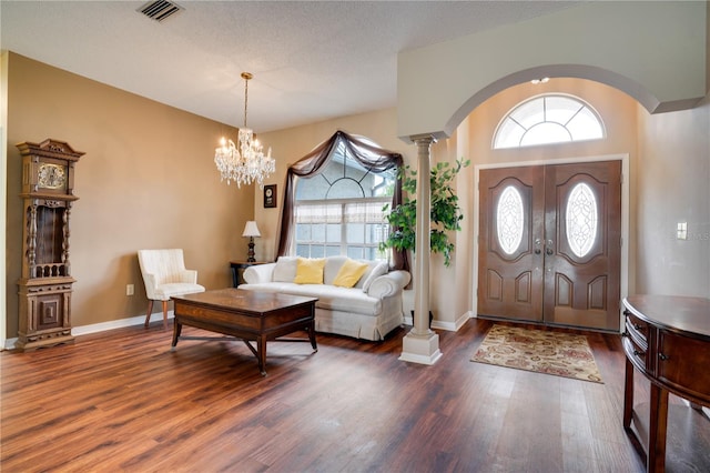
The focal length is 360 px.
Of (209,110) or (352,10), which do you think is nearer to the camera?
(352,10)

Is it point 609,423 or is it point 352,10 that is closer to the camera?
point 609,423

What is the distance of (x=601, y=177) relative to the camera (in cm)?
436

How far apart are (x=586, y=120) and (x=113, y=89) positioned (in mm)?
5774

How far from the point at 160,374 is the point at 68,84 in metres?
3.31

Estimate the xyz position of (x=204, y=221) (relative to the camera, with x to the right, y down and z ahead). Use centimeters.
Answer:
(-226, -22, 540)

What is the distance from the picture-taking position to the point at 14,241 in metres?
3.54

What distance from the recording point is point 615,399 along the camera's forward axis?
8.37 feet

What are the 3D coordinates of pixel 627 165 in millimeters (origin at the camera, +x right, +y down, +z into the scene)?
(3198, -827, 4223)

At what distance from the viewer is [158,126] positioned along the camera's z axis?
188 inches

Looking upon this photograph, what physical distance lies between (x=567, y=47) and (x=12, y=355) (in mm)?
5432

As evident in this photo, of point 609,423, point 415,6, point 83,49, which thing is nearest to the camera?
point 609,423

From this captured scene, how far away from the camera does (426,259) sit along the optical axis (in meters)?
3.48

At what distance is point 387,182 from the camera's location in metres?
4.97

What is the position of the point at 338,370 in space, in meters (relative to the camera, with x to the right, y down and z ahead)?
(-0.14, 1.14, 3.07)

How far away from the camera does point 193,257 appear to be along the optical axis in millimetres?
5254

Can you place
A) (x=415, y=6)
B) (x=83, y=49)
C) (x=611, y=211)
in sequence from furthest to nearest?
(x=611, y=211) > (x=83, y=49) > (x=415, y=6)

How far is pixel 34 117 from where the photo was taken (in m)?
3.67

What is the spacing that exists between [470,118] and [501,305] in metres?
2.65

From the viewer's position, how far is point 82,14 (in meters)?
2.88

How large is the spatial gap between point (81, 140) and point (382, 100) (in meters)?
3.54

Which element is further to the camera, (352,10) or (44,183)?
(44,183)

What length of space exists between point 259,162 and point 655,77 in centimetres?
356
